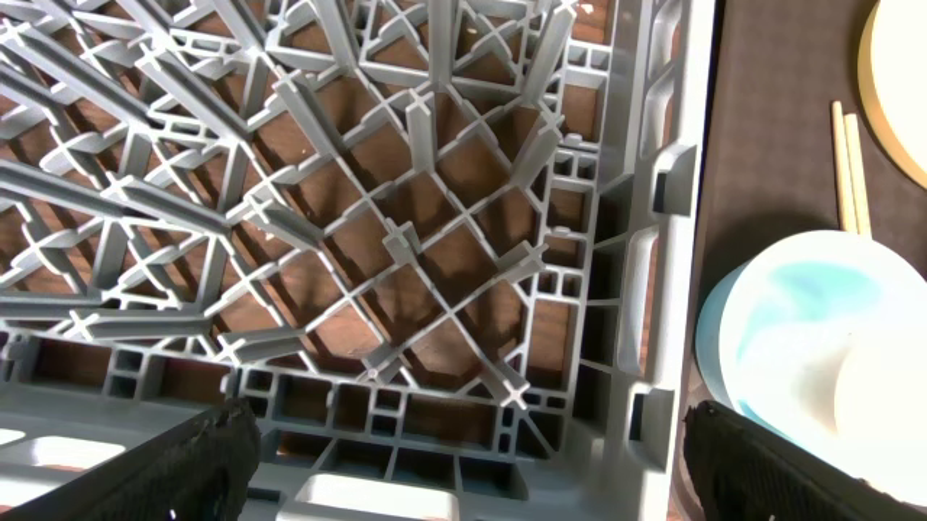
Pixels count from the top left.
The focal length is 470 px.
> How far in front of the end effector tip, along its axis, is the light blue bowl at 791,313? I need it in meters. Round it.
0.16
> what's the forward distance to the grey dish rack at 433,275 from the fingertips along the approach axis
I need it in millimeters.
164
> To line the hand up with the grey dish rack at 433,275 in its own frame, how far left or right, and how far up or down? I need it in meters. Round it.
left: 0.02, down: 0.05
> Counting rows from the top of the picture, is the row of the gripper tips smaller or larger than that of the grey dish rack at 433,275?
larger
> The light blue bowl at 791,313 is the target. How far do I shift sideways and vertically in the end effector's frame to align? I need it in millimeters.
right: 189, down: 74
